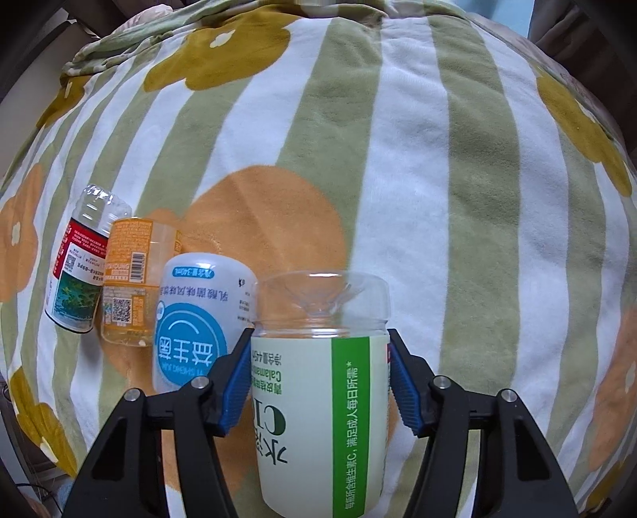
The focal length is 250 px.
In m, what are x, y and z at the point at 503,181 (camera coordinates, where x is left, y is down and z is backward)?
(-0.157, -0.078, -0.154)

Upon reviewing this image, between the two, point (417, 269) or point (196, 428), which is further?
point (417, 269)

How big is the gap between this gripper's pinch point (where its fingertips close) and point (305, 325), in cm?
4.3

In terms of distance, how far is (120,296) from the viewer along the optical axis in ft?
0.38

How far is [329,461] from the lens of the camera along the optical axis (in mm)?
73

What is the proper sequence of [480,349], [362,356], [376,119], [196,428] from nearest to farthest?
[196,428]
[362,356]
[480,349]
[376,119]

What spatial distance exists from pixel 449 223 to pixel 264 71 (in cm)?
24.4

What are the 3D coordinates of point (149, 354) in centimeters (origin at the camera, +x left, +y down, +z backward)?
(14.1, 6.8, -16.0)

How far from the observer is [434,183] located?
164mm

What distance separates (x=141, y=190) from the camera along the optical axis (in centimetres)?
18.8

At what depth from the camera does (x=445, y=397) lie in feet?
0.22

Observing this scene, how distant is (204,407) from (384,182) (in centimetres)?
17.3

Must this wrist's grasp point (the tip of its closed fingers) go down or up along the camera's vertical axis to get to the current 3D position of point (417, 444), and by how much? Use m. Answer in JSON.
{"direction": "down", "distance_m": 0.082}

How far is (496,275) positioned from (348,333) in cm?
13.8

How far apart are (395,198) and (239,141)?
142mm

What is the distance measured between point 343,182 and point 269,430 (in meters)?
0.16

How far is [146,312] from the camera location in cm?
12.3

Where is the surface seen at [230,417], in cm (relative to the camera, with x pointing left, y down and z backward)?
(3.1, 5.1, -7.1)

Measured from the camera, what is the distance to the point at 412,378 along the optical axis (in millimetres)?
82

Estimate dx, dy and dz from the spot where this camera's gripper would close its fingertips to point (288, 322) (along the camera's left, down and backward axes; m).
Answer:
(0.013, -0.017, 0.037)

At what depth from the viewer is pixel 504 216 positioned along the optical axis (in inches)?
6.15

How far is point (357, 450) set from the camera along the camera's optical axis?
0.251 feet

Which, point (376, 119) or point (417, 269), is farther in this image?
point (376, 119)

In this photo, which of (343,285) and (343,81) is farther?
(343,81)

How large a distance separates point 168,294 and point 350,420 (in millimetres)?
104

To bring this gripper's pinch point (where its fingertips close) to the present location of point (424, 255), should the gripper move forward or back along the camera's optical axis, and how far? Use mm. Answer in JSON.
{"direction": "forward", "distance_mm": 25}

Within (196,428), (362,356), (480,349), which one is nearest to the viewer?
(196,428)
